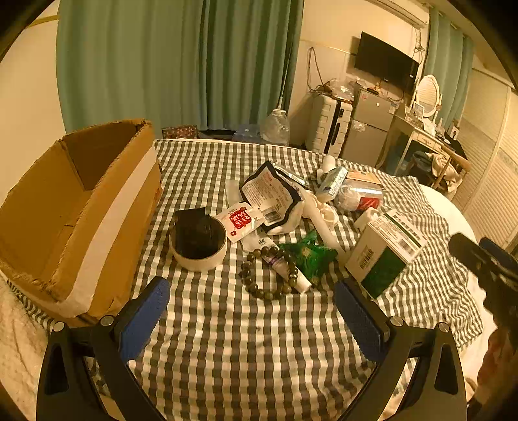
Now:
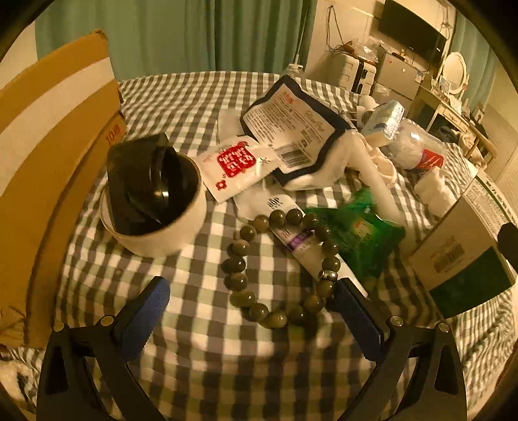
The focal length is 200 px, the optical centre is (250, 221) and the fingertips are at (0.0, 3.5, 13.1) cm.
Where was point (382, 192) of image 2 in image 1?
[324, 231]
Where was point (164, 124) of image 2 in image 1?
[189, 189]
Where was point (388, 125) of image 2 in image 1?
[332, 187]
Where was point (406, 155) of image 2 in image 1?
[349, 202]
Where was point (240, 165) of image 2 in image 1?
[243, 222]
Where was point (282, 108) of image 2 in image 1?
[265, 183]
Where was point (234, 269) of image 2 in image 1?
[245, 275]
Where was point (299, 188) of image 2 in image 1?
[275, 233]
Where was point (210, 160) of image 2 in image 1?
[225, 218]
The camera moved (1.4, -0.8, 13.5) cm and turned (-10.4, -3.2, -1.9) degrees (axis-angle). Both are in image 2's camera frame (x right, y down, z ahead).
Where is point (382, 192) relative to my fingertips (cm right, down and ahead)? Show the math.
Match in image 1: (324, 231)
Lens distortion: too large to triangulate
Depth ≈ 14.6 cm
Right of the camera ≈ 11.5 cm
Down from the camera ≈ -2.6 cm
From the fingertips = (right, down, depth) - fingertips = (11.5, -2.6, 14.6) - (0.0, 3.5, 13.1) = (11.5, -6.1, 1.5) cm
Between the fingers? no
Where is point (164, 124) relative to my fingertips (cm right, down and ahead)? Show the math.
Match in image 1: (189, 189)
Lens distortion: too large to triangulate
Depth ≈ 19.9 cm
Right of the camera ≈ -10.1 cm
Down from the camera ≈ -11.5 cm
From the fingertips = (right, down, depth) - fingertips = (-10.1, -11.5, 19.9) - (0.0, 3.5, 13.1) = (-10.1, -15.0, 6.8) cm
Between the fingers? no
